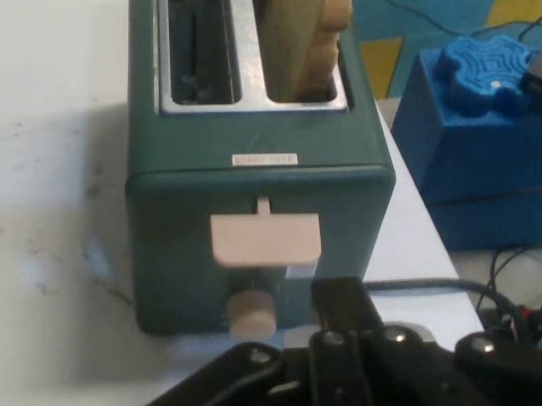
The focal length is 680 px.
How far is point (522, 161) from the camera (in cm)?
96.4
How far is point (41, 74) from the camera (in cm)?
57.2
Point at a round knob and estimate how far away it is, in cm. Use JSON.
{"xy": [251, 307], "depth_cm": 38.8}
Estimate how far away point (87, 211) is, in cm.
48.9
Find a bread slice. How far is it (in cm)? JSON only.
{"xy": [308, 9], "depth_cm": 34.8}
